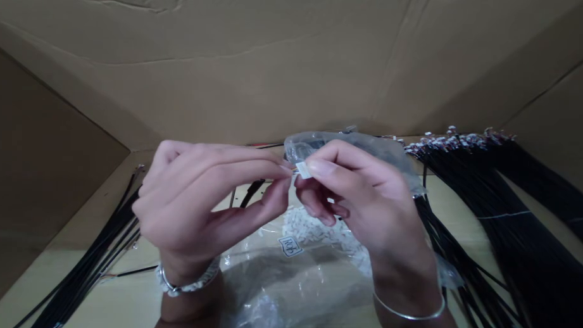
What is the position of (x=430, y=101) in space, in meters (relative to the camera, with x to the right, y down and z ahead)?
(0.333, -0.200, 0.481)

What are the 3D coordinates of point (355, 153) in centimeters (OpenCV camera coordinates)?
(4.0, -0.9, 12.5)

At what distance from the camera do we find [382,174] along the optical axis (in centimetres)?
12.4

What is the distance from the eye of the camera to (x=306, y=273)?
34.3 cm

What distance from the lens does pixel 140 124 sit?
0.512 m

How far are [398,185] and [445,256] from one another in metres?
0.353

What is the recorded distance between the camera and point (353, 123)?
536mm

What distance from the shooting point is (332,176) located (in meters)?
0.112

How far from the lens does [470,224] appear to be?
399 millimetres

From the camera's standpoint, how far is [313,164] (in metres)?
0.120

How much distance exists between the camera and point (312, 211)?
0.132 meters

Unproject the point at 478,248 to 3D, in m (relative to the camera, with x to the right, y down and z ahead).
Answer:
(0.328, 0.196, 0.373)

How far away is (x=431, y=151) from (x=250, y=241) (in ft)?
1.597

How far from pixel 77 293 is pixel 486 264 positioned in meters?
0.684

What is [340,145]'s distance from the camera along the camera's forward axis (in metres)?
0.126

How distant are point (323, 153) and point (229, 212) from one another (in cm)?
7.6
